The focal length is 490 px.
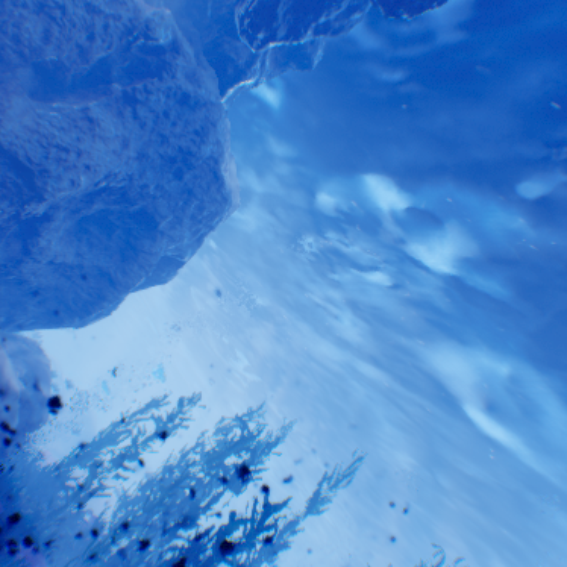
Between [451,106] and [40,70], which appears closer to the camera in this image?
[40,70]

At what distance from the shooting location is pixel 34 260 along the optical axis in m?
10.4

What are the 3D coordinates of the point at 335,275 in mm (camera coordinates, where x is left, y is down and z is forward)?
(-1832, -334, 17694)

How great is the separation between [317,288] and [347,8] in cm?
1151

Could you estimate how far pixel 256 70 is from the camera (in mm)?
11259

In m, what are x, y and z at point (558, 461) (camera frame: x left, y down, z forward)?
(-7.57, 4.91, 14.12)

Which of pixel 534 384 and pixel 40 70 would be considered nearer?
pixel 40 70

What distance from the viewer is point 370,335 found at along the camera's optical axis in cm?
1818

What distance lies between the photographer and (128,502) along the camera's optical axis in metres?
14.1

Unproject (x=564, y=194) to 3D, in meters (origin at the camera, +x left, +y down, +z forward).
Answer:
(-5.36, -1.72, 9.61)

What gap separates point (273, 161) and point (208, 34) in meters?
6.17

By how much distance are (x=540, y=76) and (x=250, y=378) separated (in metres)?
28.2

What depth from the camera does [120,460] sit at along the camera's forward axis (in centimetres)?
1265

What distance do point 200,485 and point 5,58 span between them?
34.3 feet

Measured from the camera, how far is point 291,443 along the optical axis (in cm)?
3505

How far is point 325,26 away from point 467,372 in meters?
10.6

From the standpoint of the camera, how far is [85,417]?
111 feet

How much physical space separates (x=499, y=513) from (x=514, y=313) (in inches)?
383

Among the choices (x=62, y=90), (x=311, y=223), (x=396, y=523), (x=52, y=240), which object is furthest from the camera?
(x=396, y=523)

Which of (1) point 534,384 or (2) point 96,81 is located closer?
(2) point 96,81

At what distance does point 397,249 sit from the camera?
14261mm

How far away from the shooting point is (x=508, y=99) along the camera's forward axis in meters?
9.35

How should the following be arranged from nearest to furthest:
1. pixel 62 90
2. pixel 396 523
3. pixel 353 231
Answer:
pixel 62 90 → pixel 353 231 → pixel 396 523
